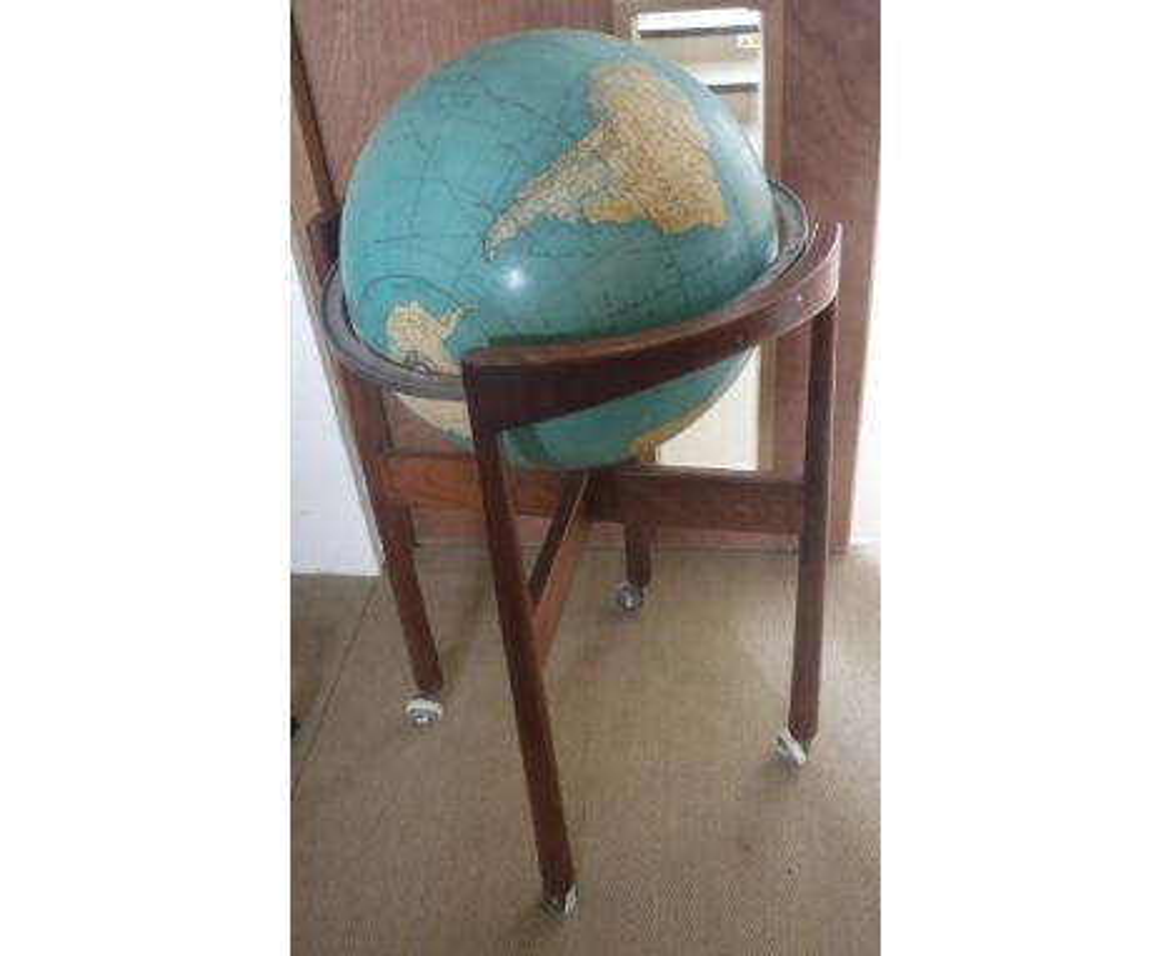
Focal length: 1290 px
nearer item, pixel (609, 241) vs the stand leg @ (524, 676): Pixel (609, 241).
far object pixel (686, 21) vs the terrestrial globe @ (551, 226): Pixel (686, 21).
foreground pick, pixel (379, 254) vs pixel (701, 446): Pixel (379, 254).
